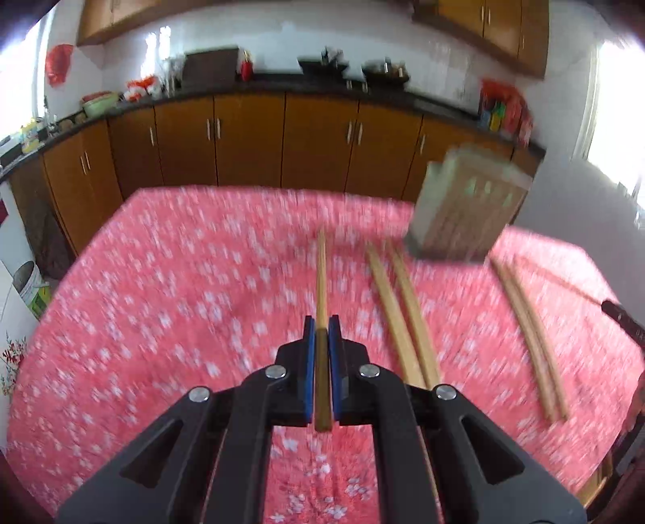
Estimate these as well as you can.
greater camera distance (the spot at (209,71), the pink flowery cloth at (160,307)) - The spot at (209,71).
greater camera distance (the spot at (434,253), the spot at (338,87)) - The spot at (338,87).
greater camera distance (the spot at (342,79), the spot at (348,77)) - The spot at (348,77).
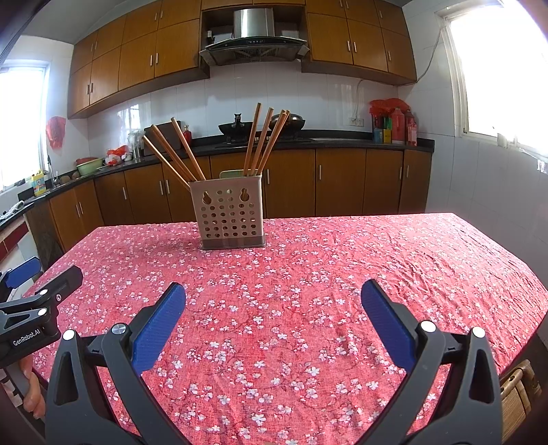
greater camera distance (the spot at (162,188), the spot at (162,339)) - The spot at (162,188).
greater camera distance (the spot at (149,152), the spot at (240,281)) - The spot at (149,152).
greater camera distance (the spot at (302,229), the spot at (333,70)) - The spot at (333,70).
